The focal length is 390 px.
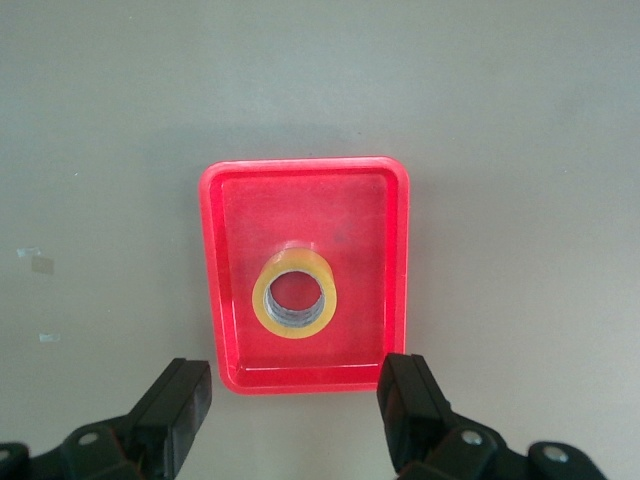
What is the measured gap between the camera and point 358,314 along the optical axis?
56.1cm

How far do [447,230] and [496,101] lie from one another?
0.577 feet

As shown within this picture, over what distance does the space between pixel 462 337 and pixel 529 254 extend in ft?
0.502

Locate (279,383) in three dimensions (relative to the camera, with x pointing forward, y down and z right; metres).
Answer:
(0.565, 0.208, -0.063)

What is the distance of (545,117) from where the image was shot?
49.6 cm

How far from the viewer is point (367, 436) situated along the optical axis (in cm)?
61.5

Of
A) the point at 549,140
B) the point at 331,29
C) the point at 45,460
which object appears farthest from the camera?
the point at 549,140

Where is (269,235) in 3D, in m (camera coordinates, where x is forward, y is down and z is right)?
(0.529, -0.008, -0.072)

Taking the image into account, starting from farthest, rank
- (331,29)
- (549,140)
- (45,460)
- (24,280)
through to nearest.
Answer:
(24,280)
(549,140)
(331,29)
(45,460)

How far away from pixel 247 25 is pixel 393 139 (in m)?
0.227

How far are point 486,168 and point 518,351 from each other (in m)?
0.283

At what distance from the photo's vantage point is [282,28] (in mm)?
466

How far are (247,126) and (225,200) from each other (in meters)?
0.100

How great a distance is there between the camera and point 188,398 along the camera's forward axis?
160 mm

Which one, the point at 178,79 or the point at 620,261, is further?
the point at 620,261

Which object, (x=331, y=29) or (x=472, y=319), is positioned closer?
(x=331, y=29)

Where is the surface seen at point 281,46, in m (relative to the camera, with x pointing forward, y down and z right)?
(0.471, -0.239, -0.050)

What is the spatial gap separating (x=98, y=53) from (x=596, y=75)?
62.1 centimetres

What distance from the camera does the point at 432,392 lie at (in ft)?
0.534

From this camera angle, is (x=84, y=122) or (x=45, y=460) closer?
(x=45, y=460)

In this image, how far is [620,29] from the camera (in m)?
0.471

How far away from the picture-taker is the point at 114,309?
1.819 ft

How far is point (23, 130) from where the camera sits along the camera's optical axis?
0.491 metres
